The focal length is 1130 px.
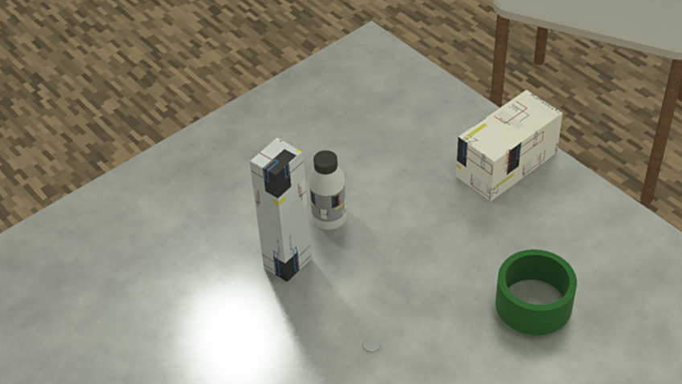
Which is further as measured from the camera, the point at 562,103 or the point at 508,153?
the point at 562,103

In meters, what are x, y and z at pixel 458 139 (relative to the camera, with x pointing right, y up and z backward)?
(0.153, 0.068, -1.466)

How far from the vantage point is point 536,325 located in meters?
1.320

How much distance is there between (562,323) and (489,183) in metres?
0.222

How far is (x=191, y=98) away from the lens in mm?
2916

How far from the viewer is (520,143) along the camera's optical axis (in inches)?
57.13

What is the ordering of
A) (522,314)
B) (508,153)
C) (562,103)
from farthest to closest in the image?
(562,103)
(508,153)
(522,314)

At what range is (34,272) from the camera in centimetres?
142.8

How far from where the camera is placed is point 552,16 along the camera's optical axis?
2362 mm

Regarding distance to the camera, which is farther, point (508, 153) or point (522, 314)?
point (508, 153)

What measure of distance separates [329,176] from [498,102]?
1.261 meters

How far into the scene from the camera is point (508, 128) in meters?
1.469

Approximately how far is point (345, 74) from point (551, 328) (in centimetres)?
53.7

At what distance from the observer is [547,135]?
1492 millimetres

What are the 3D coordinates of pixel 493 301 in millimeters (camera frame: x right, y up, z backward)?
(186, -134, -1370)

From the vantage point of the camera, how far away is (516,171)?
4.883 feet

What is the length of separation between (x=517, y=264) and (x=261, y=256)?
0.322 meters

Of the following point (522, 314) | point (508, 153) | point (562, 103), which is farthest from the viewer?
point (562, 103)

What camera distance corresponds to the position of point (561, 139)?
2.763m

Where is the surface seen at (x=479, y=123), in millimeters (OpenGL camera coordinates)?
(182, 89, -1478)

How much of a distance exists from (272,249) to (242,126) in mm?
285

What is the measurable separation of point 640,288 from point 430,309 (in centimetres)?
25.9
